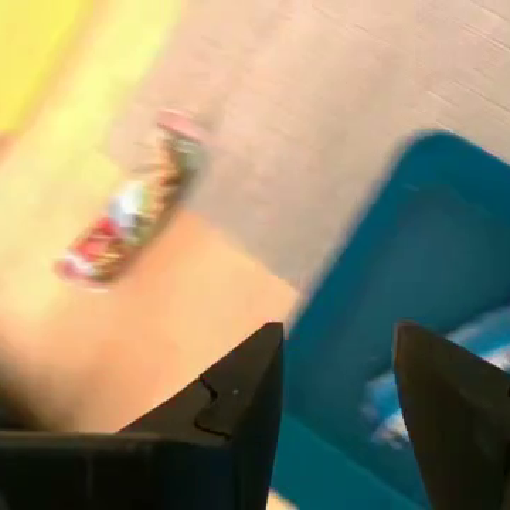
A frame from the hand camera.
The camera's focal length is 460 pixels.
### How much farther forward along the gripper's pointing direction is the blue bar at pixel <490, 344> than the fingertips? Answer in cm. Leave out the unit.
12.7

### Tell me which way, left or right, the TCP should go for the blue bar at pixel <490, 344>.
right

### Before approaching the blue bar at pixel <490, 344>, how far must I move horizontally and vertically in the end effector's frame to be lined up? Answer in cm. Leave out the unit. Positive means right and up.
(10.6, -7.6)

